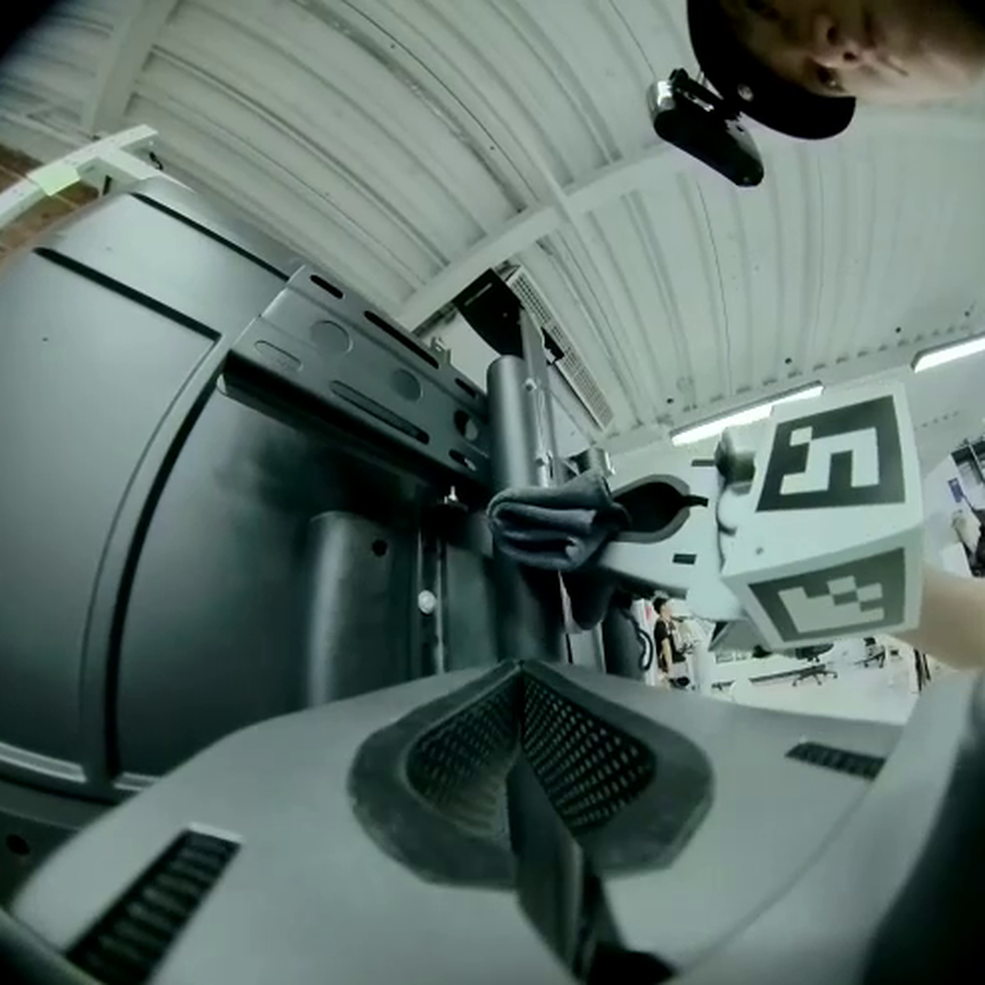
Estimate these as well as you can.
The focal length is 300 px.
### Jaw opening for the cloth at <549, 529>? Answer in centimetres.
Around 4.6 cm

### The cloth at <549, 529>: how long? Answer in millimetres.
Around 79 mm

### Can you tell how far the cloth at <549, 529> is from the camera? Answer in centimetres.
Around 16.7 cm

